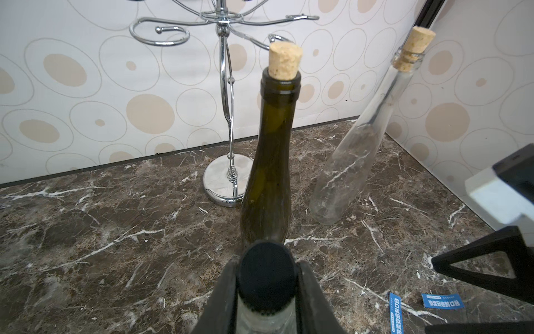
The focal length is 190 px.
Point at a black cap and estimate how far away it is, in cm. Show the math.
Location: (267, 268)
Edges: (237, 274), (296, 279)
Apparent size = √((296 − 237)² + (279 − 274)²) = 59 px
True size ≈ 2.6 cm
Distance = focal length × true size / apparent size = 190 × 2.6 / 59 = 8.4 cm
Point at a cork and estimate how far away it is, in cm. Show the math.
Location: (284, 52)
Edges: (268, 60), (299, 61)
Apparent size = √((299 − 268)² + (61 − 60)²) = 31 px
True size ≈ 1.9 cm
Distance = focal length × true size / apparent size = 190 × 1.9 / 31 = 11.6 cm
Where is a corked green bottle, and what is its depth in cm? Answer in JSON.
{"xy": [266, 206], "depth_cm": 21.2}
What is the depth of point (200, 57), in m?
0.427
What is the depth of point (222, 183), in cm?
44.6
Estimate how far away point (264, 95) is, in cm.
13.4
